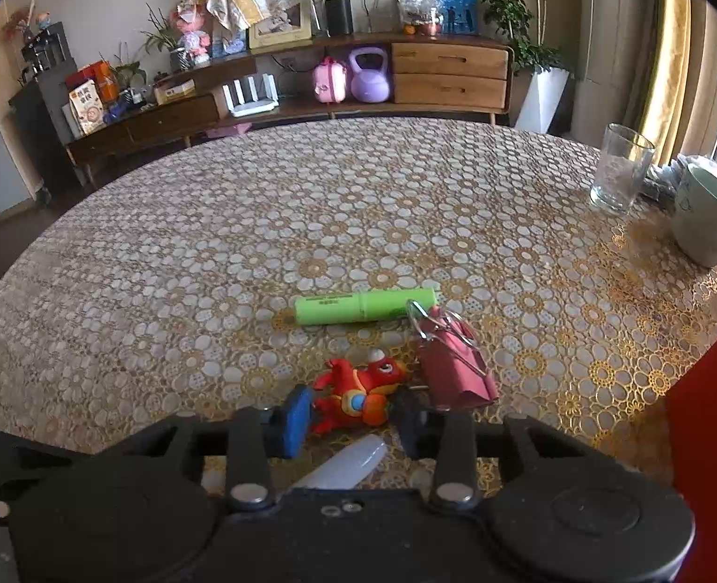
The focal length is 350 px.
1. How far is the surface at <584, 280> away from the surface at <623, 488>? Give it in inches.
approx. 8.0 inches
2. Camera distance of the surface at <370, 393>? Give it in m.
approx. 0.154 metres
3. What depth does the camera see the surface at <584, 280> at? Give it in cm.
approx. 21.1 centimetres
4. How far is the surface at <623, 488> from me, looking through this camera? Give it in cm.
approx. 4.5 centimetres
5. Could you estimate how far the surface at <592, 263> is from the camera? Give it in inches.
approx. 8.7 inches
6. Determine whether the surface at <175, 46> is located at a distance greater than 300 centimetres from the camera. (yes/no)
no
